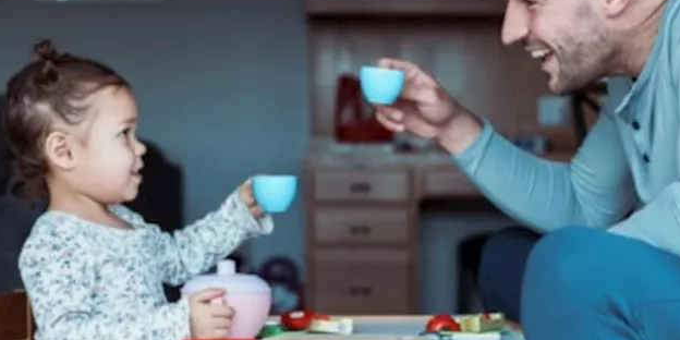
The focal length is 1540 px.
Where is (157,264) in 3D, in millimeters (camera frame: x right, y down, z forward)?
(-256, 133, 2176)

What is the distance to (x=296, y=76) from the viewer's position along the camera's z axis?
635 centimetres

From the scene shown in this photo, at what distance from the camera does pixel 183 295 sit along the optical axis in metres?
1.84

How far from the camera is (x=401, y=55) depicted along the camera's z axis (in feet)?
20.4

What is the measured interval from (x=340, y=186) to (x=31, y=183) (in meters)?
3.57

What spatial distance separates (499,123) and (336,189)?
2.90 ft

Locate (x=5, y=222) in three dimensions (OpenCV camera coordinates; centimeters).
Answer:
(-75, 12, 352)

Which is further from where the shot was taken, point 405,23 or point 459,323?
point 405,23

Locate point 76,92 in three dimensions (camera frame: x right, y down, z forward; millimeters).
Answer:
(-354, -105, 2095)

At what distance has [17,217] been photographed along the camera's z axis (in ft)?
11.5

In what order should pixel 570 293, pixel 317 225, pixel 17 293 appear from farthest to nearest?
1. pixel 317 225
2. pixel 17 293
3. pixel 570 293

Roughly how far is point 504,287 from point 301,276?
409 centimetres

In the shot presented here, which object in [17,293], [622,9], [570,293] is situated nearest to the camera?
[570,293]

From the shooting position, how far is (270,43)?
635cm

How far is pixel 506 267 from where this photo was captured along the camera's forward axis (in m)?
2.14

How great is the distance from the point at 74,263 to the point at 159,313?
0.75ft

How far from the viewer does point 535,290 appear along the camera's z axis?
161 centimetres

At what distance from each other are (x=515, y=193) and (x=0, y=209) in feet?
5.56

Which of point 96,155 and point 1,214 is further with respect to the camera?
point 1,214

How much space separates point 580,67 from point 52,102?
716mm

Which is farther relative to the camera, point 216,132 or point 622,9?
point 216,132

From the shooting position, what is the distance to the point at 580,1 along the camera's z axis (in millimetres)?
1828

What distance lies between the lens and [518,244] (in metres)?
2.17
